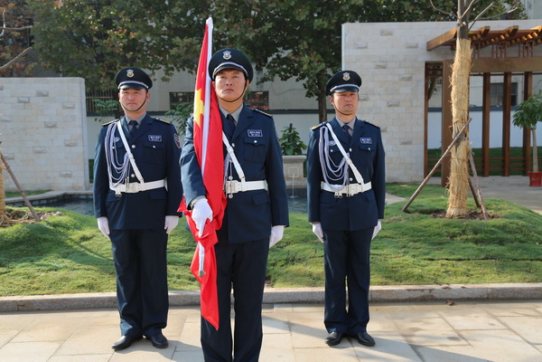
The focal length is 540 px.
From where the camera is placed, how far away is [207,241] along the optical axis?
3168 mm

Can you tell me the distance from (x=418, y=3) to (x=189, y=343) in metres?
15.1

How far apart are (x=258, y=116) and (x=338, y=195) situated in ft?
3.45

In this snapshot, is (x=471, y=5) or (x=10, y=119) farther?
(x=10, y=119)

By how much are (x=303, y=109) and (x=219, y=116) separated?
72.7 feet

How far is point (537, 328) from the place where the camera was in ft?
14.4

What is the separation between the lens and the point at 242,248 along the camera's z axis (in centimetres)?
335

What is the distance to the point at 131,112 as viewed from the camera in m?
4.23

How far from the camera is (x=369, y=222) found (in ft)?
13.7

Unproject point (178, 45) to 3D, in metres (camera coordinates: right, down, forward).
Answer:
(-2.94, -4.28, 17.28)

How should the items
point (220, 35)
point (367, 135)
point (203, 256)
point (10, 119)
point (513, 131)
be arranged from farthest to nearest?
point (513, 131) → point (220, 35) → point (10, 119) → point (367, 135) → point (203, 256)

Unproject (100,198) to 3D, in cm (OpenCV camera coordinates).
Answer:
(-132, 14, 421)

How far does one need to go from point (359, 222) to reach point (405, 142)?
10.4m

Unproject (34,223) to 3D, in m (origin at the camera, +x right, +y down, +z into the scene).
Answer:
(-3.11, 0.57, 7.18)

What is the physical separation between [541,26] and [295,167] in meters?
6.59

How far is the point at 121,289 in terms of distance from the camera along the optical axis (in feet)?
13.8

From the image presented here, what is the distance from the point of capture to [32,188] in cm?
1409

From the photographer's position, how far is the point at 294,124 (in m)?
24.5

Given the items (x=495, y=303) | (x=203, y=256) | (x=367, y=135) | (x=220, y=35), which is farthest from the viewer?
(x=220, y=35)

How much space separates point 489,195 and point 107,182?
965 cm

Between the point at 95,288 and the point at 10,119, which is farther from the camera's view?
the point at 10,119

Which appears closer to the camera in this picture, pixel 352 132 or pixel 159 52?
pixel 352 132

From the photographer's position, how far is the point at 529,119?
44.7ft
